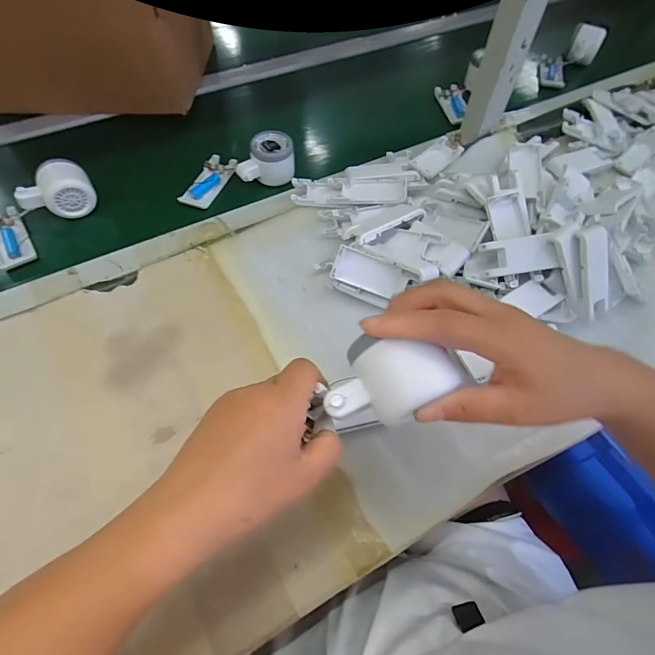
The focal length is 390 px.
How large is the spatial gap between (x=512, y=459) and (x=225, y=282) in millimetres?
364

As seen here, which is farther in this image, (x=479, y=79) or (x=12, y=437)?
(x=479, y=79)

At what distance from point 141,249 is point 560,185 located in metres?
0.521

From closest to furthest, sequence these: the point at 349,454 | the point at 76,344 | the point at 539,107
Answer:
the point at 349,454 → the point at 76,344 → the point at 539,107

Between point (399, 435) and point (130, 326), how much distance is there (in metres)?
0.319

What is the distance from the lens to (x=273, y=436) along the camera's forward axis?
20.6 cm

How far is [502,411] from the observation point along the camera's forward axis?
0.219m

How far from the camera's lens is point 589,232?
0.451 metres

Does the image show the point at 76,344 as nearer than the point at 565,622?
No

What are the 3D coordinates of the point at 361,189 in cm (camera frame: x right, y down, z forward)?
(4.6, -18.6, 52.9)

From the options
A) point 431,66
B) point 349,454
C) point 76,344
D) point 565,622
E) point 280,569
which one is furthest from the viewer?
point 431,66

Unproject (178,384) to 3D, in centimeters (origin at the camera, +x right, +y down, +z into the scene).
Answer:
(-15.4, 5.8, 40.6)

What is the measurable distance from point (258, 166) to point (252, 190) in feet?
0.119

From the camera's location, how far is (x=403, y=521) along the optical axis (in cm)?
34.7

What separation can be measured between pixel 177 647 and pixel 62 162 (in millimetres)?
546

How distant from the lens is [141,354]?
430mm

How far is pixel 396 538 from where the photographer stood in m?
0.341

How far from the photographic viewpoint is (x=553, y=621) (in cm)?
28.5

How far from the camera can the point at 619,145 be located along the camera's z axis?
0.625m

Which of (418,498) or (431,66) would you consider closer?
(418,498)

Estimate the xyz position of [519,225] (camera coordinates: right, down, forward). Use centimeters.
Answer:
(22.3, -11.9, 45.6)

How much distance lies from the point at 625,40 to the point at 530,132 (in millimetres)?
995

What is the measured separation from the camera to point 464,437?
374 millimetres
